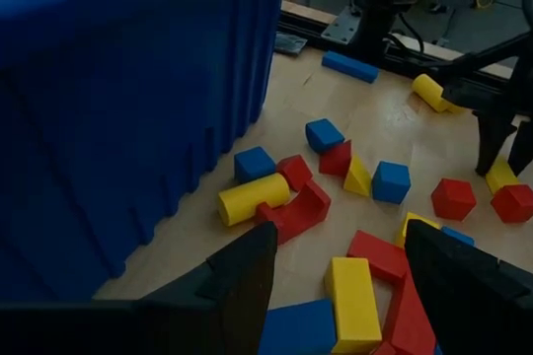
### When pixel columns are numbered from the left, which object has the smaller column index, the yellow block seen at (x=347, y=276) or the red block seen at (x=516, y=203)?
The yellow block

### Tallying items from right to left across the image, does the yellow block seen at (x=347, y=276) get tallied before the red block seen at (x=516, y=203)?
No

